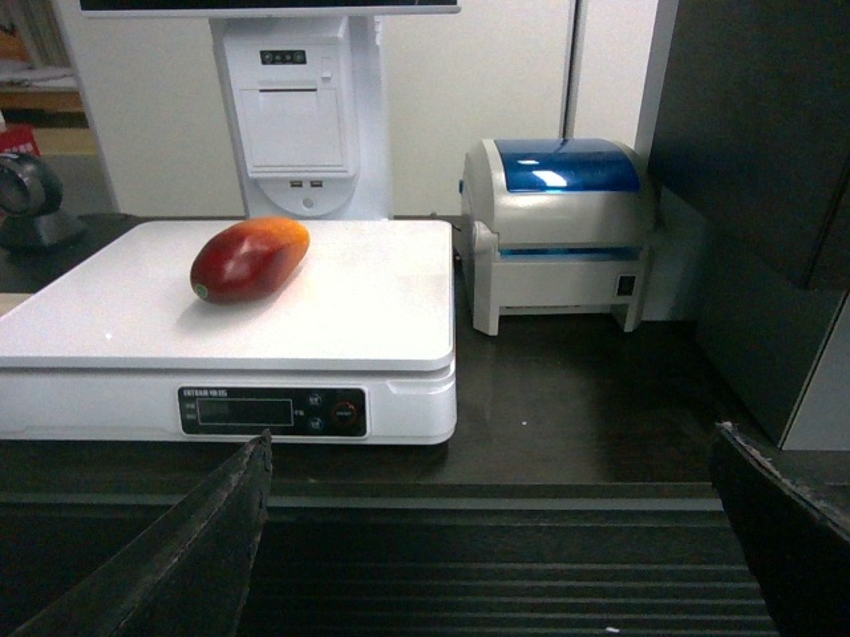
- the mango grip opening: 8.3 centimeters
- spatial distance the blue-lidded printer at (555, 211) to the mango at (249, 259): 26.9 centimeters
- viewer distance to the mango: 40.1 centimeters
